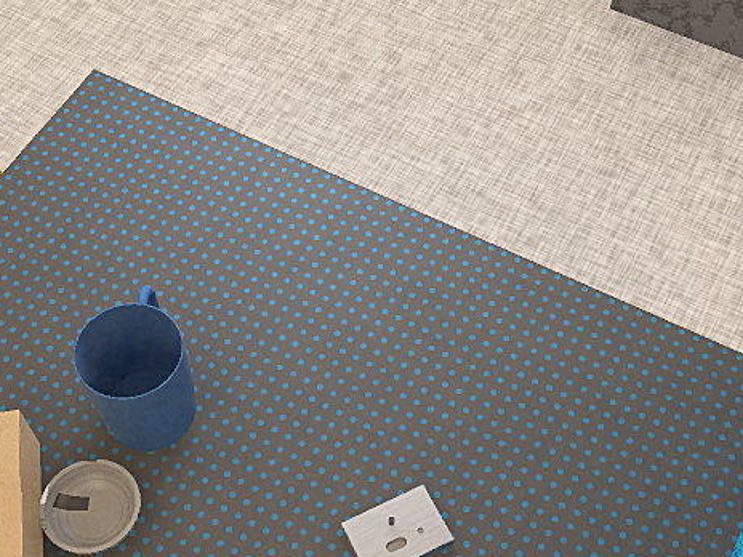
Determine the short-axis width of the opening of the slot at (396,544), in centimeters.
1.0
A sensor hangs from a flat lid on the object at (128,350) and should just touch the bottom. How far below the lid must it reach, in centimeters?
11.0
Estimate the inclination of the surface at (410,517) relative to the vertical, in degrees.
90
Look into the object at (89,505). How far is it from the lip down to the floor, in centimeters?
2.0
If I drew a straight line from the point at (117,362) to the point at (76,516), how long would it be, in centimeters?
14.3
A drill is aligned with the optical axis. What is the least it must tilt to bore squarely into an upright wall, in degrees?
57
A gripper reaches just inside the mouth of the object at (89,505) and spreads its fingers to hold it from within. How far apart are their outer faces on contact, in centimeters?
7.8
